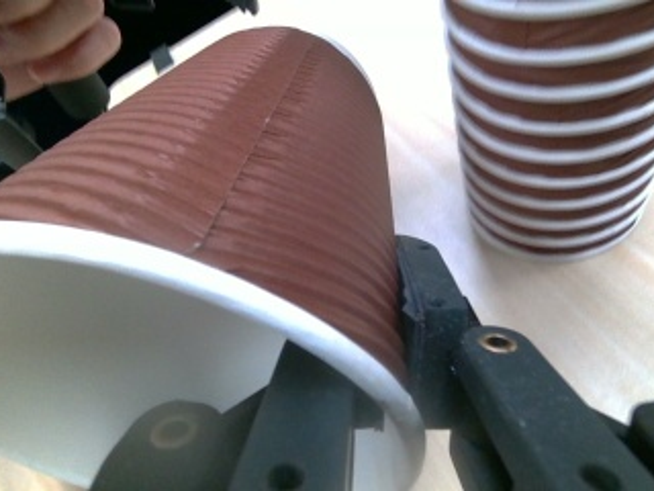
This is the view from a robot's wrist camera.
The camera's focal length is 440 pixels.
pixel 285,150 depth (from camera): 0.085 m
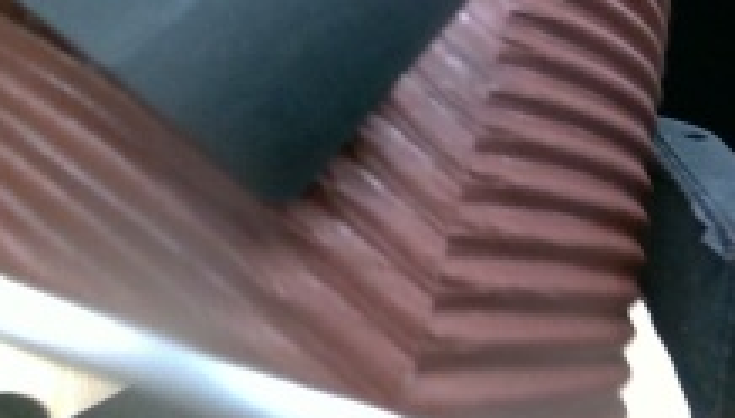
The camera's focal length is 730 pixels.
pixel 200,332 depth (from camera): 0.067 m
